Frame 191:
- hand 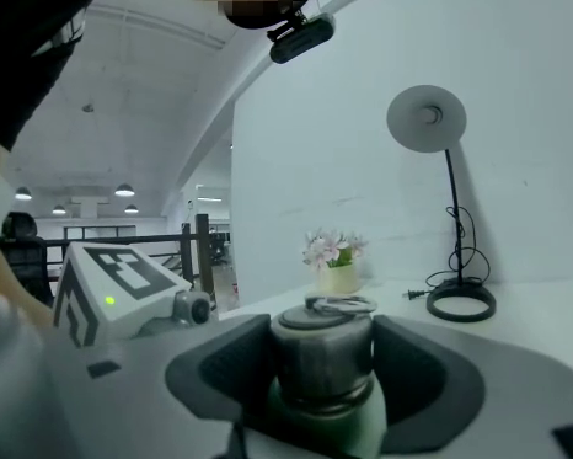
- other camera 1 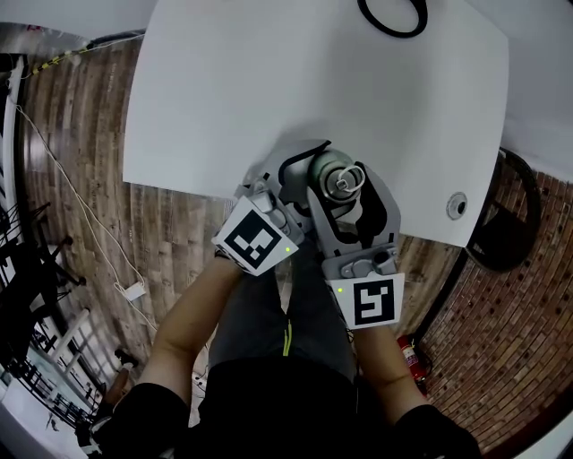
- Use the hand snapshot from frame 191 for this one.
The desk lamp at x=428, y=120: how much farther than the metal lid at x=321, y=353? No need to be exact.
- approx. 0.20 m
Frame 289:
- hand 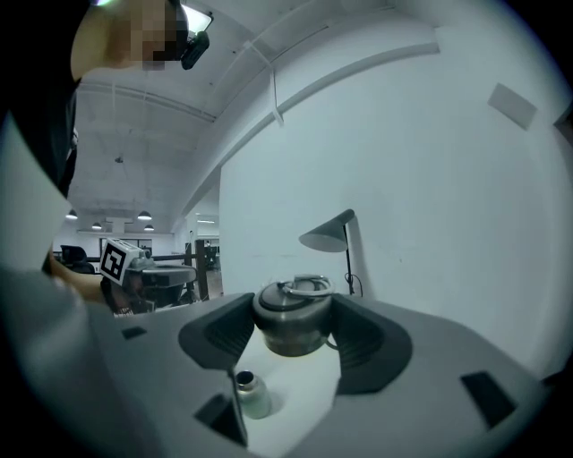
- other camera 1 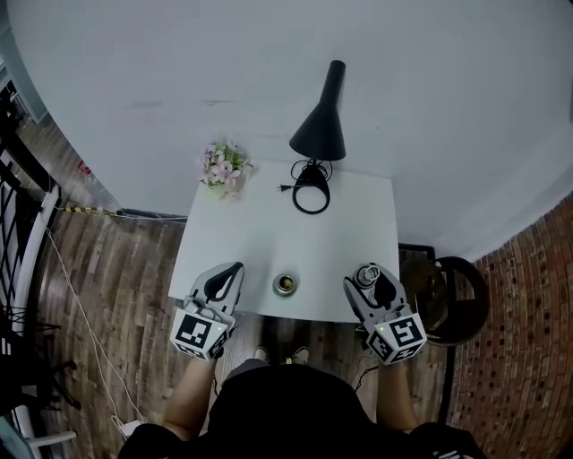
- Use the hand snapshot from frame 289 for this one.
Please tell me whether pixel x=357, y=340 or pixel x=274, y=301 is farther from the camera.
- pixel x=274, y=301
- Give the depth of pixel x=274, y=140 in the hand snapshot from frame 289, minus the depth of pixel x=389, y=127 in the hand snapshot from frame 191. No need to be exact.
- 0.65 m
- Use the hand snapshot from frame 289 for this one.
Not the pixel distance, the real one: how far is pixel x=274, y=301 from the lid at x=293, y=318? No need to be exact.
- approx. 0.02 m
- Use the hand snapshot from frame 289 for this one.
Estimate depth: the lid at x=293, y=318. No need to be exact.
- approx. 0.08 m
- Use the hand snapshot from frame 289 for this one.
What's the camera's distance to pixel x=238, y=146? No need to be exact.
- approx. 1.28 m
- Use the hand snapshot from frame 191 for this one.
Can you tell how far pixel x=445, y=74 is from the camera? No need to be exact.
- approx. 0.33 m
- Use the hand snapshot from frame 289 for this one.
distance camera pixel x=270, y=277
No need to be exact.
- approx. 0.87 m
